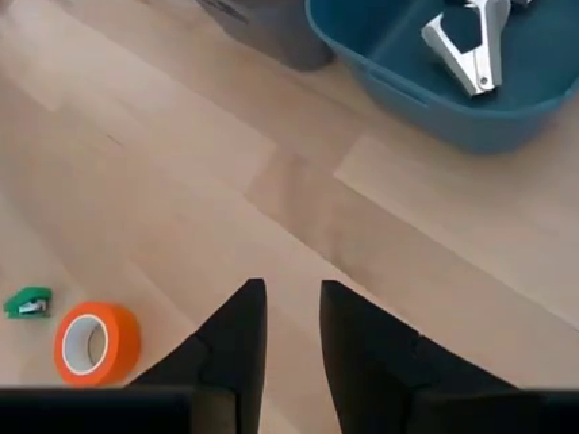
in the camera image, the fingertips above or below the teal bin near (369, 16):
below
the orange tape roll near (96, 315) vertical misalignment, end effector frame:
12.0 centimetres down
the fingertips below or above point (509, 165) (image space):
below
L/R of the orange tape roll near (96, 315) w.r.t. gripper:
left
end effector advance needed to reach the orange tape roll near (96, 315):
18.1 centimetres
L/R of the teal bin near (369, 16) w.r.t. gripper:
right
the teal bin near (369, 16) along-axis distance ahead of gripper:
21.8 centimetres
